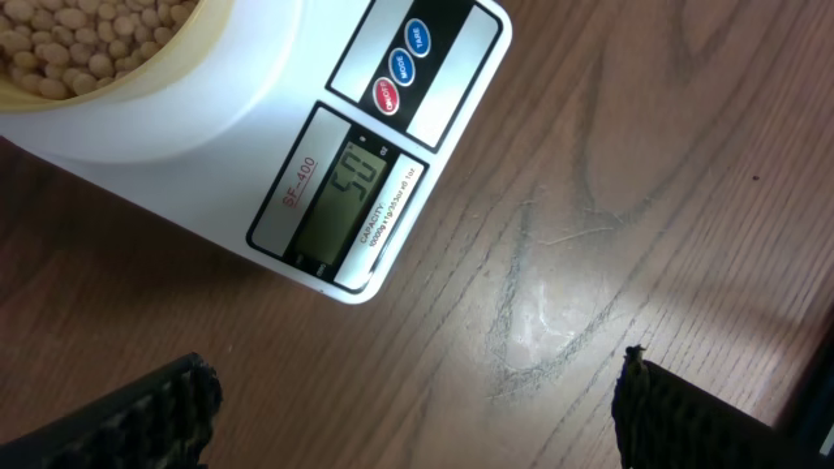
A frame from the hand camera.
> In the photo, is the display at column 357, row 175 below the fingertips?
no
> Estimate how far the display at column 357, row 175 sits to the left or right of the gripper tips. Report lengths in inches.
1 left
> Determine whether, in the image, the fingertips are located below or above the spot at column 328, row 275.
below
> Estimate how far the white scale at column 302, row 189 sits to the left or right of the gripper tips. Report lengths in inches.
2 left
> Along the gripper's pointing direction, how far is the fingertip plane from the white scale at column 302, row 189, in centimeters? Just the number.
10
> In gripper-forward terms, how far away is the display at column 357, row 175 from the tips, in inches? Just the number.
4
